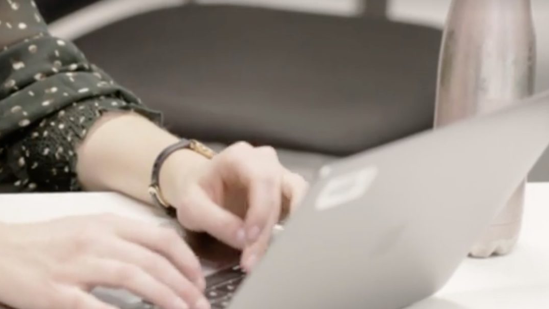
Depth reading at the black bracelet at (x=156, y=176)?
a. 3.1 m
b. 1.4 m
b
